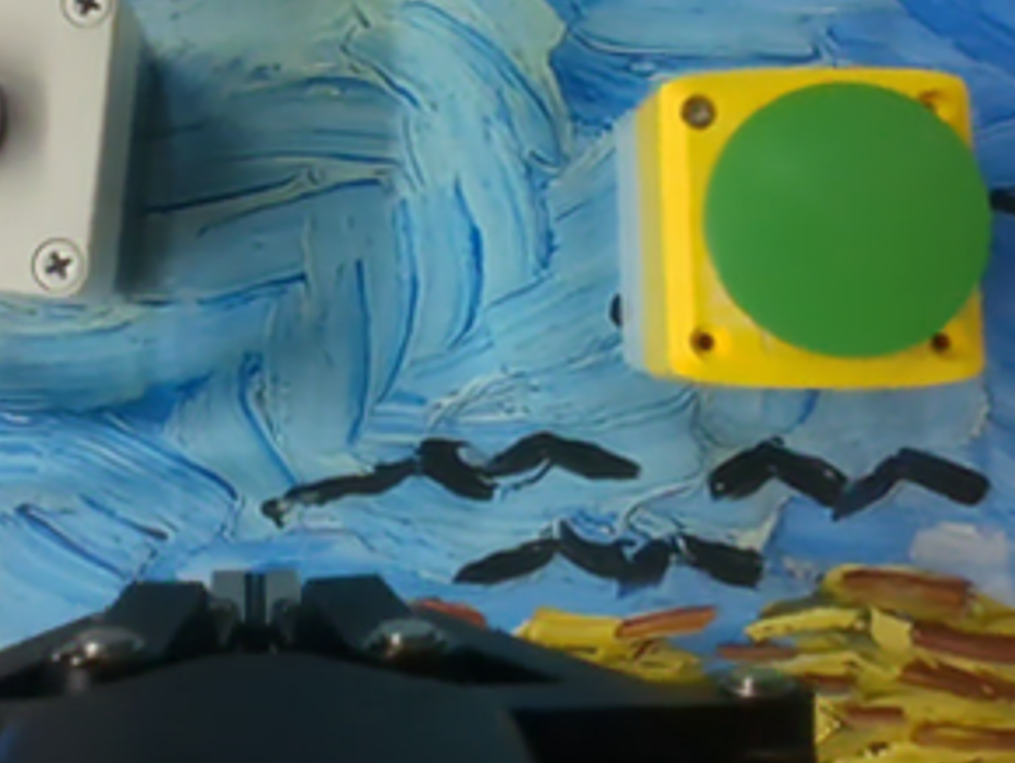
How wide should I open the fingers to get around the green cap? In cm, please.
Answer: The physical width of the green cap comes out to 6.0cm.
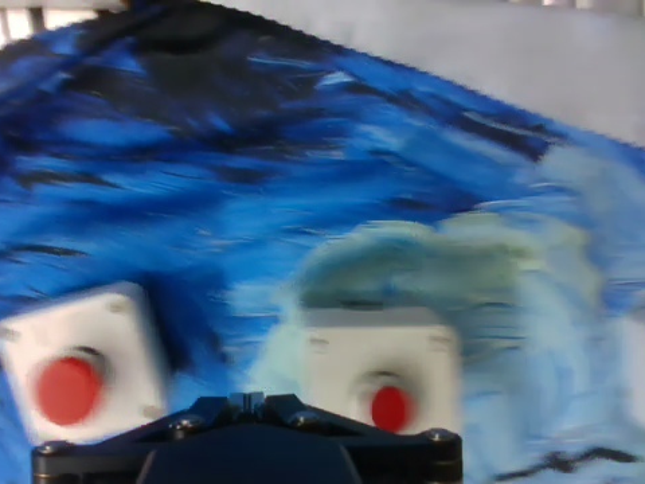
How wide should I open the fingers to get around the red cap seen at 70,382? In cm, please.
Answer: The physical width of the red cap seen at 70,382 comes out to 3.0cm.
